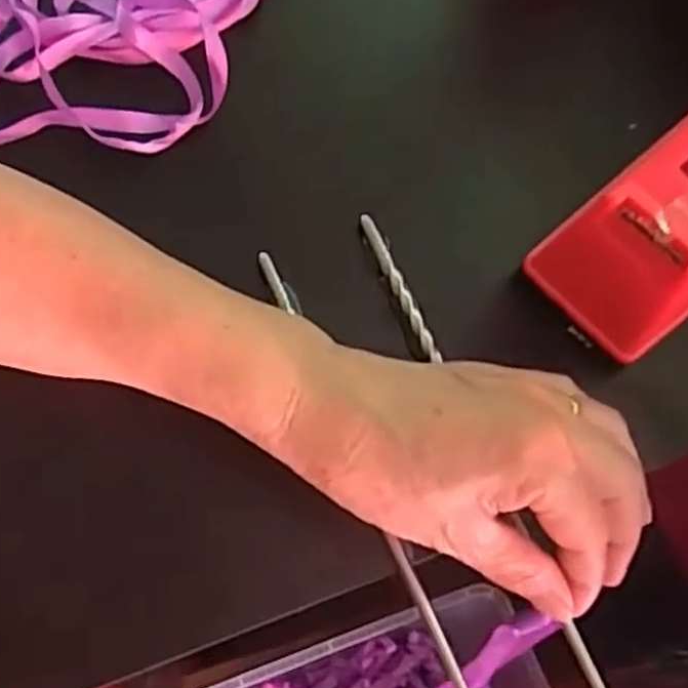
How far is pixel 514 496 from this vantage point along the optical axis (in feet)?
0.88

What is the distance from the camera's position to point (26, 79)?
0.36 m

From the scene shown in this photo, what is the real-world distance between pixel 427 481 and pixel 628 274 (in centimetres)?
11.6

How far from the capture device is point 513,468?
10.24 inches

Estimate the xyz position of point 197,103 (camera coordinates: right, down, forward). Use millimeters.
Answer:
(-73, -113, 364)

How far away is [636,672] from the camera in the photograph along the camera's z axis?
30.67 inches

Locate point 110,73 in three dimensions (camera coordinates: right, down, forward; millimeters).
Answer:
(-122, -138, 385)

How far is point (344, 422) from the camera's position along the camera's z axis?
0.867 ft

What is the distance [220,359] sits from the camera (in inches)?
10.41

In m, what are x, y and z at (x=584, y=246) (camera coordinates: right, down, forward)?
(0.088, -0.036, 0.322)

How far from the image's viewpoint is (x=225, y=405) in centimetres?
26.9

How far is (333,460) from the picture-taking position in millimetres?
265

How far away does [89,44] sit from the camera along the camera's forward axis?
36.7cm
